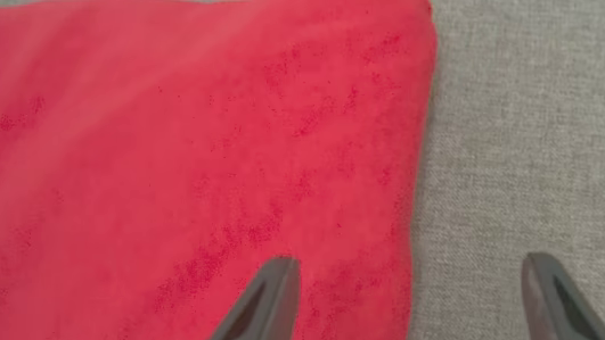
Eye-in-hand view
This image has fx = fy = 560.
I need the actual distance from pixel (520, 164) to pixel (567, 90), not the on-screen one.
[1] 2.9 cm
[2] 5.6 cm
[1]

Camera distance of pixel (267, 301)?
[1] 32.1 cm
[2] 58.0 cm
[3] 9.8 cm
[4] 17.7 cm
[3]

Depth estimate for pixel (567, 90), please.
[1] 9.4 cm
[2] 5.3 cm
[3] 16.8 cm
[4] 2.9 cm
[3]

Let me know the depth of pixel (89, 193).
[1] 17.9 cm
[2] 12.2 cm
[1]

